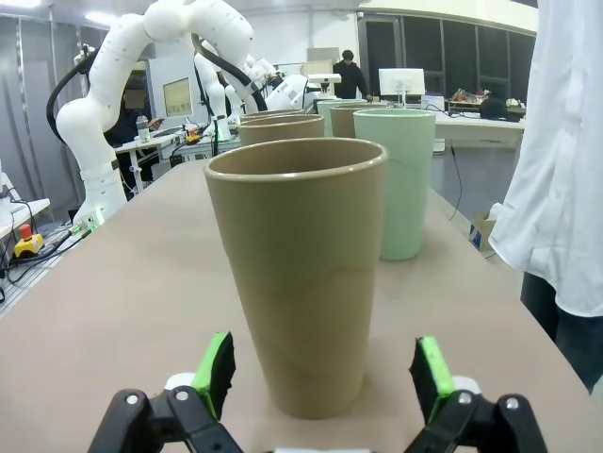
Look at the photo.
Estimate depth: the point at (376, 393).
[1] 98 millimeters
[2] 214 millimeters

[2] 214 millimeters

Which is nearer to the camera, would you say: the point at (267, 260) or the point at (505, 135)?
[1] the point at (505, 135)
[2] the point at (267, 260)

[2] the point at (267, 260)

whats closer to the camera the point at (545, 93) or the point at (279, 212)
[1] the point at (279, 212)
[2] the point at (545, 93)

[1] the point at (279, 212)

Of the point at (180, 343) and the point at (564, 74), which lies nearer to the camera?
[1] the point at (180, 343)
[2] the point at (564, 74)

[1] the point at (180, 343)

